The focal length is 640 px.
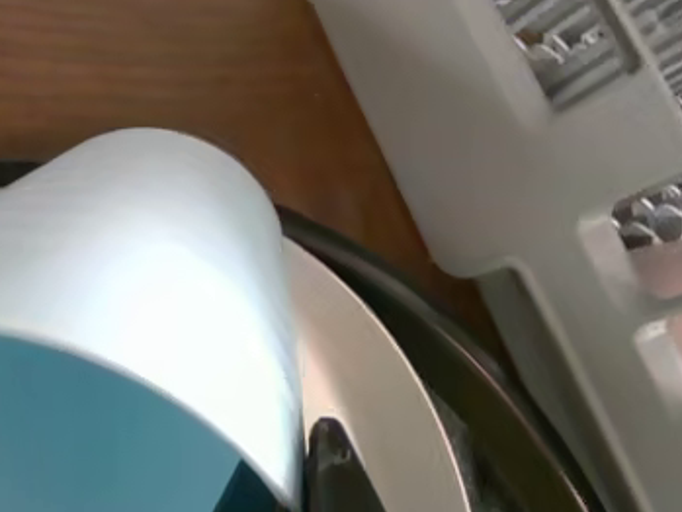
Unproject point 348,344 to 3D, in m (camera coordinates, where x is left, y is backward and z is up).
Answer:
(-0.002, -0.191, -0.026)

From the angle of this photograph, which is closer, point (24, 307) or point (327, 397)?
point (24, 307)

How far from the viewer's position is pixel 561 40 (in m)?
0.217

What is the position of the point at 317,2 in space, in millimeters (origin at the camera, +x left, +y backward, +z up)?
(10, -271, 110)

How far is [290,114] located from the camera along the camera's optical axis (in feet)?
0.802

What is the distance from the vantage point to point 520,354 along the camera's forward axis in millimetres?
255

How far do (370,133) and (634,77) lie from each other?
0.106 metres

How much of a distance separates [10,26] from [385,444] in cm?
16.9

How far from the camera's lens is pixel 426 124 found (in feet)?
0.815

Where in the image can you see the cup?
(51, 364)

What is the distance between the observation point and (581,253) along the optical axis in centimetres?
22.1

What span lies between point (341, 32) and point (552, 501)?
20.0 centimetres

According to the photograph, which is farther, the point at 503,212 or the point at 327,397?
the point at 503,212

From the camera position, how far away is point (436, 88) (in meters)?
0.242

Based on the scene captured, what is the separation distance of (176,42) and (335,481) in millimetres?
189

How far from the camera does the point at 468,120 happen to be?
23.7 centimetres

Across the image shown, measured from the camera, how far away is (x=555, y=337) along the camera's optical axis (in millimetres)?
234

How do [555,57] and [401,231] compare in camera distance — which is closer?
[555,57]
